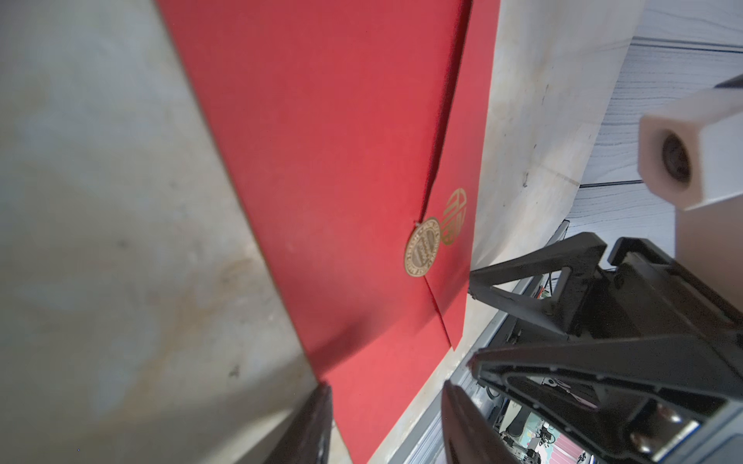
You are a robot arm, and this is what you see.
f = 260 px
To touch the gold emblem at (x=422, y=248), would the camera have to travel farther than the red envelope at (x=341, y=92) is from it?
Yes
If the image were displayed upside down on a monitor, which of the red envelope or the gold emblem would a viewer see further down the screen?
The red envelope
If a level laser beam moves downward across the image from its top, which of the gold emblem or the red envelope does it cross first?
The red envelope
